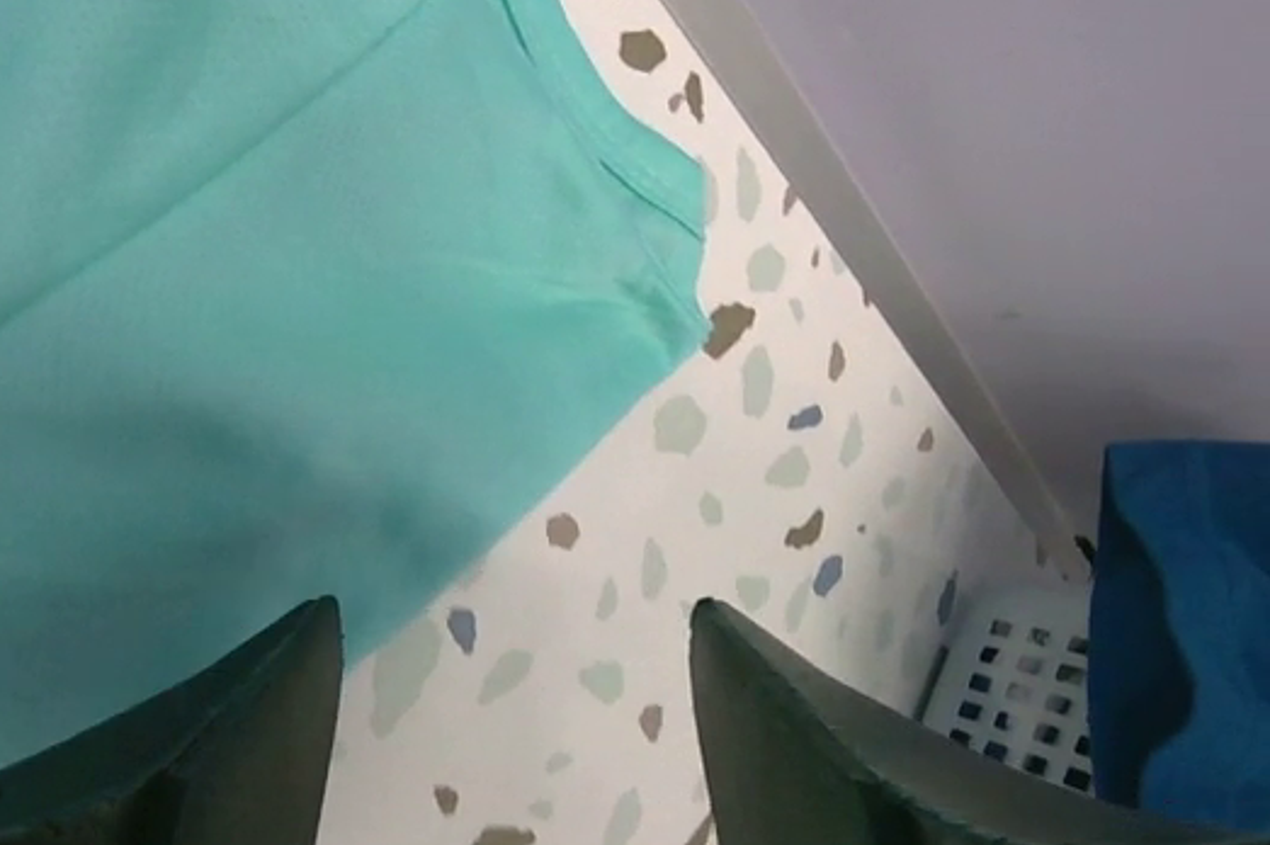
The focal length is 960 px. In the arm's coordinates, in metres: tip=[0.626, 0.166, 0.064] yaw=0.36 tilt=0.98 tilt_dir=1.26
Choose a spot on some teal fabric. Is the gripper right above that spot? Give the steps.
Teal fabric: pixel (197, 263)
Going straight down, the gripper lands at: (370, 577)
Offset right in the picture ≈ -0.032 m
Offset up in the picture ≈ 0.055 m
Picture right, in the arm's axes = (cos(yaw), sin(yaw)) = (cos(0.36), sin(0.36)) = (0.936, 0.352)
Picture up, in the arm's axes = (-sin(yaw), cos(yaw)) = (-0.352, 0.936)
Move = offset right × picture right + offset up × picture up = -0.032 × (0.936, 0.352) + 0.055 × (-0.352, 0.936) = (-0.049, 0.040) m
Target = tip + move = (0.626, 0.166) + (-0.049, 0.040) = (0.577, 0.206) m
Length of the move = √((-0.049)² + 0.040²) = 0.063 m
Lined up (within 0.02 m)? 0.063 ≥ 0.02, so no
